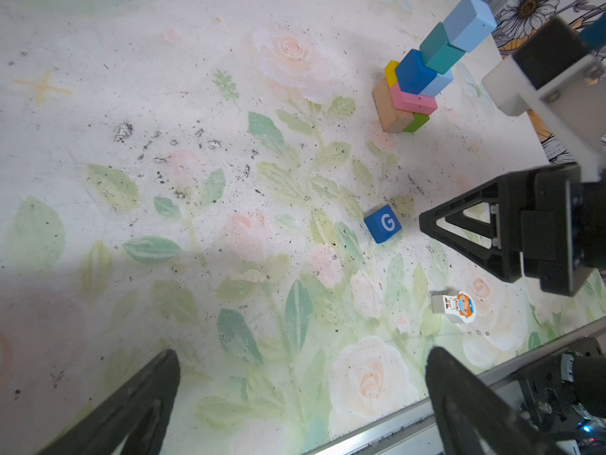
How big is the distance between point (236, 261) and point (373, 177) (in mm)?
187

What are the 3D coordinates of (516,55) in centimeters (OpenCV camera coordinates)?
(13.9, -10.4, 16.1)

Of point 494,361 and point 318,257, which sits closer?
point 318,257

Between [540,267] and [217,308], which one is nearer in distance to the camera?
[540,267]

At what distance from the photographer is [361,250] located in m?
0.27

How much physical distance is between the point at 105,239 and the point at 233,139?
129 mm

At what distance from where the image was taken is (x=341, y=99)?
1.056ft

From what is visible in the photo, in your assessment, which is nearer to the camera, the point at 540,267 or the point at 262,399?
the point at 540,267

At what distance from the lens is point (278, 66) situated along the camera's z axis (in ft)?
0.96

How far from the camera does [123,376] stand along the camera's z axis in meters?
0.17

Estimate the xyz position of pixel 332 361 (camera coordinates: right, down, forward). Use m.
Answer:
(0.025, 0.107, 0.223)

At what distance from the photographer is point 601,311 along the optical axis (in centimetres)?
43.0

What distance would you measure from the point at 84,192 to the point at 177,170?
0.209 feet

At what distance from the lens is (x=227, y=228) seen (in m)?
0.22

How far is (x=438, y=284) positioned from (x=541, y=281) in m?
0.15

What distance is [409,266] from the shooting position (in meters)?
0.29

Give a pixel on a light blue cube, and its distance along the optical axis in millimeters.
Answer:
(469, 24), 238 millimeters

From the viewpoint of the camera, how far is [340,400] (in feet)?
0.71
